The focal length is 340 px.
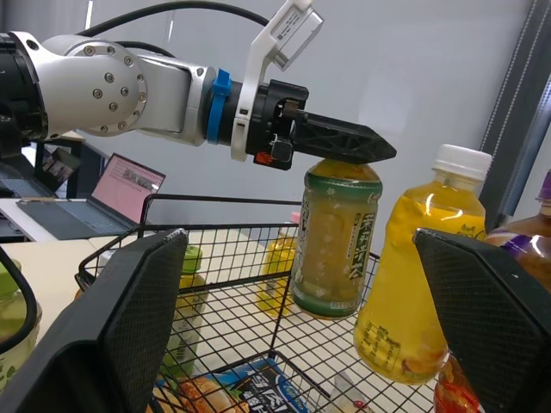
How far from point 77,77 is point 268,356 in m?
0.355

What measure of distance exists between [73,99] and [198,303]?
237 millimetres

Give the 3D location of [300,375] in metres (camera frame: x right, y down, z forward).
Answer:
(0.030, 0.200, 0.403)

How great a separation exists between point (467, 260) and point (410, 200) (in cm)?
12.6

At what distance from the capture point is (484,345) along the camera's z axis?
71 mm

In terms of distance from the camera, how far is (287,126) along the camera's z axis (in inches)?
9.45

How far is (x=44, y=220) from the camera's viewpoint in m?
0.940

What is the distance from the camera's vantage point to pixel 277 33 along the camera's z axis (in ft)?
0.731

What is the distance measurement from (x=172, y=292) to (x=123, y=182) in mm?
1076

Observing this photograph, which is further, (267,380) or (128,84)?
(267,380)

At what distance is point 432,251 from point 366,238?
141 millimetres

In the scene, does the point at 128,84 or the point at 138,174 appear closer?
the point at 128,84

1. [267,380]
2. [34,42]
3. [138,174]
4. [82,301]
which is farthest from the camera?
[138,174]

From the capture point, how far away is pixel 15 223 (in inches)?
35.73

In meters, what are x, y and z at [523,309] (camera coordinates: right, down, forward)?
(0.045, 0.019, 0.061)

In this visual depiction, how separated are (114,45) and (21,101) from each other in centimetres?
6.5

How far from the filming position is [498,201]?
60.4 centimetres

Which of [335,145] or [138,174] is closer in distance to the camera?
[335,145]

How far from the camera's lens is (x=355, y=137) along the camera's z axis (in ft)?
0.739

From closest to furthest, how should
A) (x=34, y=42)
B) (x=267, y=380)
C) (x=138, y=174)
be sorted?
(x=34, y=42) < (x=267, y=380) < (x=138, y=174)

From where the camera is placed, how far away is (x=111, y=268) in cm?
7.0

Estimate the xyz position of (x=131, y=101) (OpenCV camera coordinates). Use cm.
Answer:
(-9.8, -7.3, 22.7)

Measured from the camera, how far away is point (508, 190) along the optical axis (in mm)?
592
